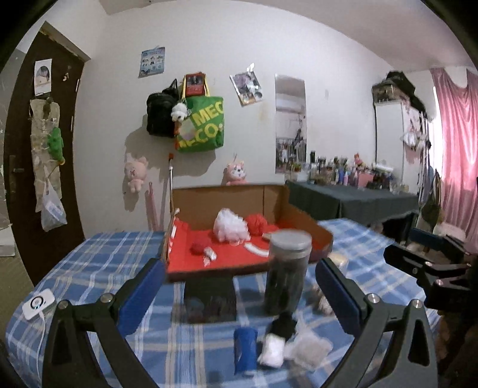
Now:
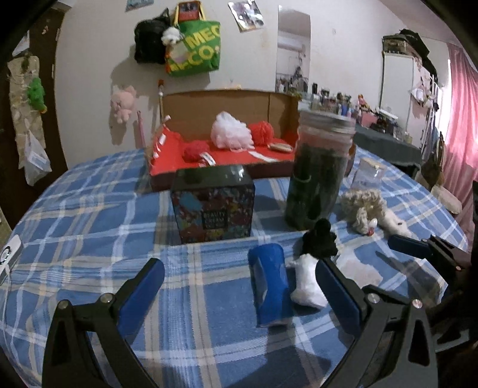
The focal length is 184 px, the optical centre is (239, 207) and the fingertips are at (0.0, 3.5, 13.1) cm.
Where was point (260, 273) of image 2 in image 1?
[239, 345]
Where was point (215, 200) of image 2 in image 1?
[211, 302]
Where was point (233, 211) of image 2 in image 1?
[223, 308]
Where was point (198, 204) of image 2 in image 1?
[201, 304]
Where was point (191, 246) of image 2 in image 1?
[196, 325]
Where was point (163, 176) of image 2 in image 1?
[176, 274]
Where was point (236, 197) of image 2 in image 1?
[224, 302]
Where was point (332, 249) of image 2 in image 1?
[293, 330]
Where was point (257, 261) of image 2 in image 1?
[238, 338]
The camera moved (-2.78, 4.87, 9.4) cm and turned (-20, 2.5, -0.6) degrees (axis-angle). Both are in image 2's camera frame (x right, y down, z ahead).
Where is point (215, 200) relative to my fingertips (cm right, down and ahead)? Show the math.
Match in image 1: (211, 302)
Lens distortion: too large to triangulate
Depth by eye ≈ 14.7 cm
Right of the camera = (x - centre x) · depth / focal length = (215 - 239) · 14.7 / 184 = -1.9 cm
Down from the camera = (y - centre y) · depth / focal length = (200 - 207) · 14.7 / 184 = -0.6 cm
From the fingertips = (right, down, depth) - fingertips = (-1.9, -0.6, 14.7) - (0.0, 3.5, 13.1) = (-1.9, -4.1, 1.6) cm
Between the fingers? no
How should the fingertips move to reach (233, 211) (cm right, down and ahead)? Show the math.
Match in image 1: (223, 308)
Lens distortion: too large to triangulate
Depth by eye ≈ 15.7 cm
Right of the camera = (x - centre x) · depth / focal length = (233 - 239) · 15.7 / 184 = -0.5 cm
Down from the camera = (y - centre y) · depth / focal length = (211 - 207) · 15.7 / 184 = 0.3 cm
From the fingertips = (right, down, depth) - fingertips = (-0.5, 0.3, 15.7) - (0.0, 3.5, 13.1) = (-0.5, -3.2, 2.6) cm
Between the fingers? no
